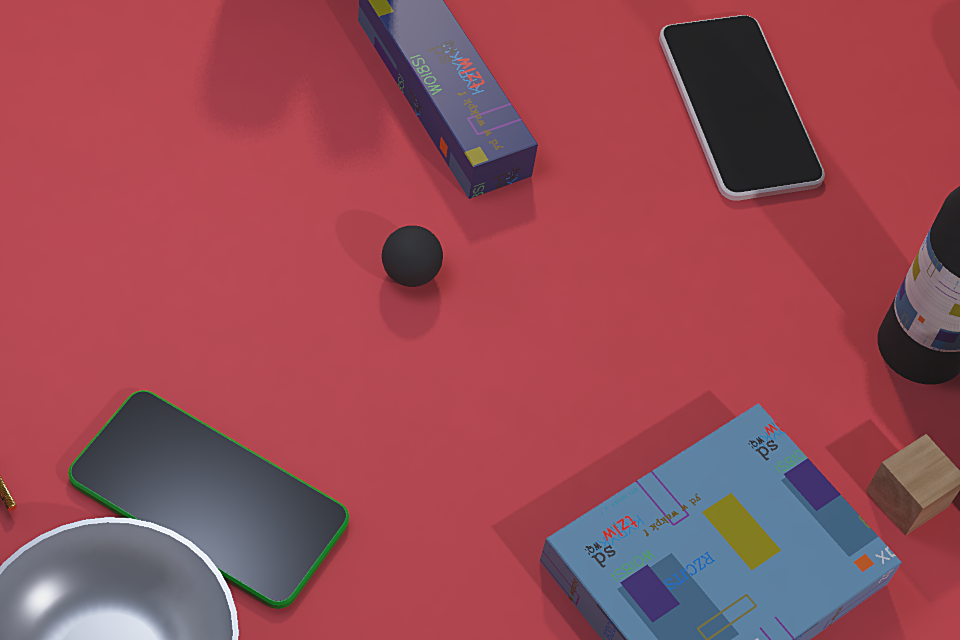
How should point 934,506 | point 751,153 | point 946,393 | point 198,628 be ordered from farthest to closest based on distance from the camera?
point 751,153, point 946,393, point 934,506, point 198,628

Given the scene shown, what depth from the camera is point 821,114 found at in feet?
4.211

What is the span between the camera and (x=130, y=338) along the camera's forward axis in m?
1.128

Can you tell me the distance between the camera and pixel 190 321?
1.139 meters

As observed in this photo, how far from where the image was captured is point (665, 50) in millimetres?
1296

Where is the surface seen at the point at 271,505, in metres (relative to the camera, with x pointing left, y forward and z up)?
(0.124, 1.065, -0.110)

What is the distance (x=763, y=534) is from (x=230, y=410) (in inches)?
13.11

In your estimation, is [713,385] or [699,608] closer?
[699,608]

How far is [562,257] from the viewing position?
3.916 ft

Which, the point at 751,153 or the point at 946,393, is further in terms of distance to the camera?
the point at 751,153

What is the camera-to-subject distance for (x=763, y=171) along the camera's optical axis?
1.239 m

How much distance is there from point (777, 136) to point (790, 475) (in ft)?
0.935

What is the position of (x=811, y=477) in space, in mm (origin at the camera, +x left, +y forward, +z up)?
(-200, 1082, -95)

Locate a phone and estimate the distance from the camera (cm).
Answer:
(741, 108), 126.9 cm

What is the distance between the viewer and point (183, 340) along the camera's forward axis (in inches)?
44.53

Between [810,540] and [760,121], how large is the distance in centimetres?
34.0

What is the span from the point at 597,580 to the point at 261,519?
201 mm

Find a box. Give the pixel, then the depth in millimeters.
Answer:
(451, 92), 1215 millimeters

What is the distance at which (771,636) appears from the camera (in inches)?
40.25
